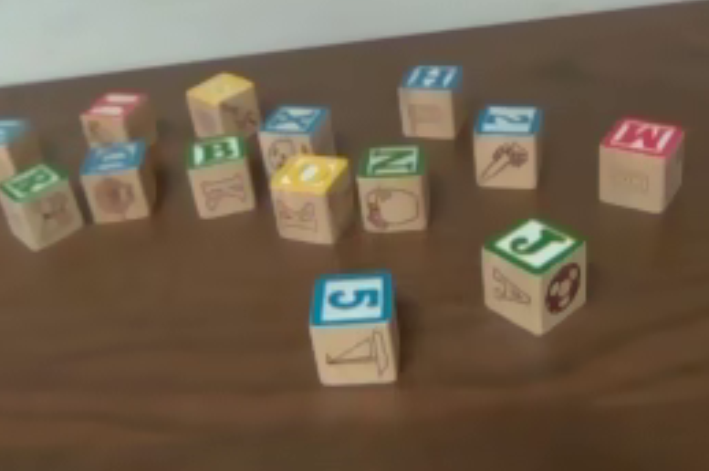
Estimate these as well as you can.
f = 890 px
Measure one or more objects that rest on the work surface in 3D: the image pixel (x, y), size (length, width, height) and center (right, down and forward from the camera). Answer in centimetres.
- wooden alphabet block: [354, 335], [3.1, 2.6, 3.3], [0.1, 3.7, 34.2] cm

